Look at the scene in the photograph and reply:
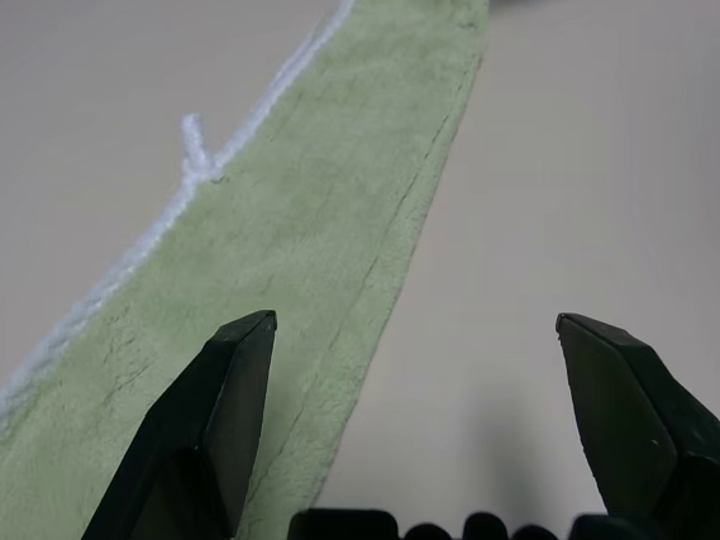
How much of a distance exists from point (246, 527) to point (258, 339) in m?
0.088

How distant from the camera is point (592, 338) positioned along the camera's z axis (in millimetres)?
103

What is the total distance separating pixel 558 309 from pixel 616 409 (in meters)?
0.121

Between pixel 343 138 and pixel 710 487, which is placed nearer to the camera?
pixel 710 487

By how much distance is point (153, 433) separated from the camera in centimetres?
7.7

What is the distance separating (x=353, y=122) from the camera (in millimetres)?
300

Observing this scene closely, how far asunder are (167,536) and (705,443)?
0.080 m

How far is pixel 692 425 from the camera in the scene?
0.074 meters

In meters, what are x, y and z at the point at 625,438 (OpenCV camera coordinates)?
(0.047, 0.030, 0.086)

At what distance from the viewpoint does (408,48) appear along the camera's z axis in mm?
346

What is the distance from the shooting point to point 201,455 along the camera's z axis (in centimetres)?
7.5

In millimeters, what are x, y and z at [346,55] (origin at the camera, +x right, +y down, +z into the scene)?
(-10, -149, 347)

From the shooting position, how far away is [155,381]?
0.673ft

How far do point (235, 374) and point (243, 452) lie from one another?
0.050 ft

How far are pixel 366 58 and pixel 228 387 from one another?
11.90 inches

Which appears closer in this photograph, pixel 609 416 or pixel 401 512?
pixel 609 416

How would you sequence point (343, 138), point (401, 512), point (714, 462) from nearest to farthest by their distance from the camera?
point (714, 462)
point (401, 512)
point (343, 138)

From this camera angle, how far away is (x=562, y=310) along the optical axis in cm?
20.4

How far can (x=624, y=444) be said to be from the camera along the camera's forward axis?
86 mm

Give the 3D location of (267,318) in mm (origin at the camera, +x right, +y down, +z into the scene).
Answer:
(-22, 12, 120)

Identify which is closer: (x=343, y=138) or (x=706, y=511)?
(x=706, y=511)

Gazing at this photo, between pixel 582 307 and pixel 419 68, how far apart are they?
0.663 feet

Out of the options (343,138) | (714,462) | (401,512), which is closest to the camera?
(714,462)
